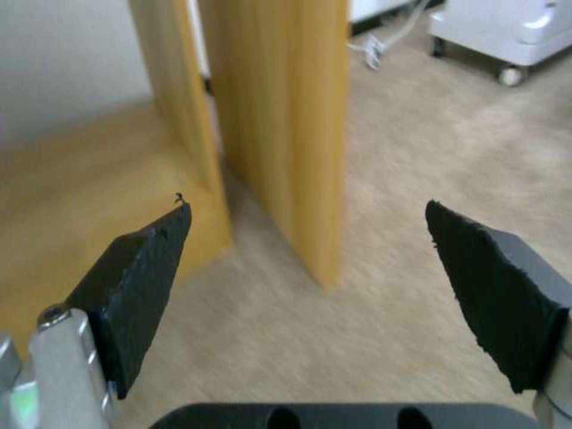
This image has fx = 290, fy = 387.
### what is distance of the point at (238,279) to the camera
Reply in plain English.
The camera sees the point at (238,279) at a depth of 48.1 centimeters.

### Give the 3D distance separating the point at (448,235) and the point at (242,140). Reply in plain English.
The direct distance between the point at (448,235) and the point at (242,140) works out to 47.2 centimeters.

### Could you estimate how far the point at (529,173) is from the camera? Reply in plain English.
Relative to the camera, the point at (529,173) sits at a depth of 58.4 centimeters.

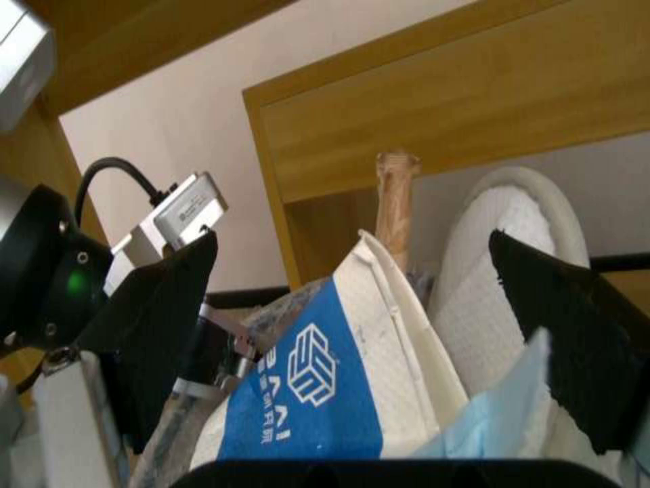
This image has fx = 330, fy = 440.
### what is distance of the point at (628,66) to the camera
Reply in plain English.
The camera sees the point at (628,66) at a depth of 21.8 centimeters.

### Give the 3D distance separating the point at (560,319) and the point at (628,66). Reply in plain English.
The direct distance between the point at (560,319) and the point at (628,66) works out to 21.6 centimeters.

### Could you estimate how far the point at (366,96) is from the camera? Reply in plain English.
Relative to the camera, the point at (366,96) sits at a depth of 28.5 centimeters.

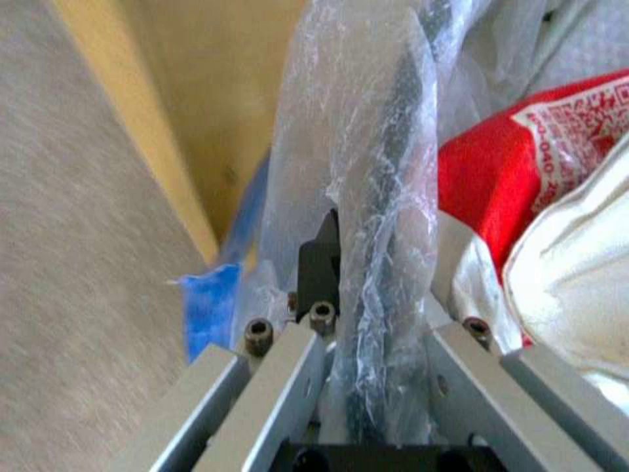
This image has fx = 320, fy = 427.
### what is distance of the point at (236,423) to the camera
Reply in plain English.
The camera sees the point at (236,423) at a depth of 6.7 centimeters.

### Give the 3D distance separating the point at (356,322) and the point at (236,423). Reply in plain English.
The direct distance between the point at (356,322) and the point at (236,423) works out to 3.9 centimeters.

### Could you estimate how far the point at (166,374) is from the camera? Reply in plain English.
Relative to the camera, the point at (166,374) sits at a depth of 38.3 centimeters.

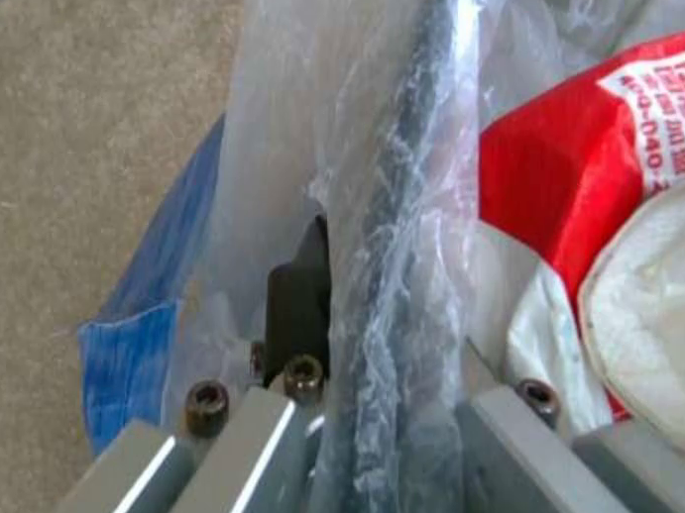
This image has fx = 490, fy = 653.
### what is distance of the point at (73,405) to the camera
Reply in plain English.
The camera sees the point at (73,405) at a depth of 36.8 centimeters.

### Give the 3D distance separating the point at (396,231) and the point at (530,498). Reply in plain English.
The direct distance between the point at (396,231) and the point at (530,498) works out to 4.3 centimeters.

### Could you estimate how far the point at (530,498) is from the camera? Reply in plain English.
Relative to the camera, the point at (530,498) sits at a depth of 7.9 centimeters.

